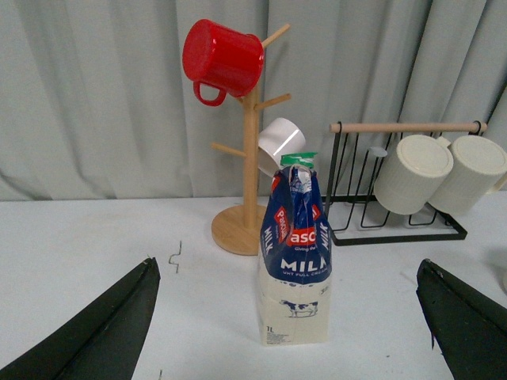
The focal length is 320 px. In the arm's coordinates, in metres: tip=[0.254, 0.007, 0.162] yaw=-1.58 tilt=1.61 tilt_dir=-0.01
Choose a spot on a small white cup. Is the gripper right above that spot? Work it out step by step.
Small white cup: pixel (410, 174)
Spot straight below the gripper: below the image
Gap right in the image ≈ 0.199 m
Gap up in the image ≈ 0.295 m
Image right, in the arm's axes = (cos(yaw), sin(yaw)) = (cos(-1.58), sin(-1.58)) = (-0.009, -1.000)
Image up, in the arm's axes = (-sin(yaw), cos(yaw)) = (1.000, -0.009)
Move = gap right × image right + gap up × image up = 0.199 × (-0.009, -1.000) + 0.295 × (1.000, -0.009) = (0.293, -0.202) m
Target = tip + move = (0.254, 0.007) + (0.293, -0.202) = (0.547, -0.195) m
Distance to move = √(0.293² + (-0.202)²) = 0.356 m
Lined up (within 0.02 m)? 0.356 ≥ 0.02, so no
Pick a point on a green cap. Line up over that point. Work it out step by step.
Green cap: pixel (295, 158)
Spot straight below the gripper: below the image
Gap right in the image ≈ 0.029 m
Gap up in the image ≈ 0.182 m
Image right, in the arm's axes = (cos(yaw), sin(yaw)) = (cos(-1.58), sin(-1.58)) = (-0.009, -1.000)
Image up, in the arm's axes = (-sin(yaw), cos(yaw)) = (1.000, -0.009)
Move = gap right × image right + gap up × image up = 0.029 × (-0.009, -1.000) + 0.182 × (1.000, -0.009) = (0.182, -0.031) m
Target = tip + move = (0.254, 0.007) + (0.182, -0.031) = (0.436, -0.024) m
Distance to move = √(0.182² + (-0.031)²) = 0.185 m
Lined up already (within 0.02 m)? 0.185 ≥ 0.02, so no
